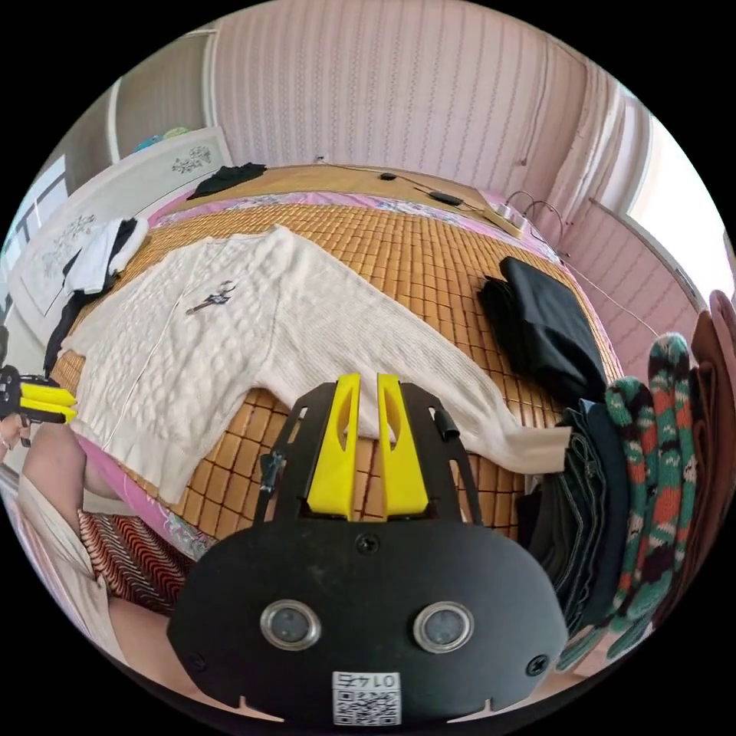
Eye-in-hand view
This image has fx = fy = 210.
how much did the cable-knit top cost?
can't tell from a photo.
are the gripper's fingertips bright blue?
no, they're yellow.
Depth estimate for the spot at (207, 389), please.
About 9.5 in from the camera.
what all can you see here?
there's a knit top spread on a bed with a woven mat, some folded dark clothes, a multicoloured knitted item, patterned wallpaper, a window and grippers.
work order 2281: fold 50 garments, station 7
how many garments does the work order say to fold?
it says to fold 50 garments.
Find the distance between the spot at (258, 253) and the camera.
Roughly 15.6 in.
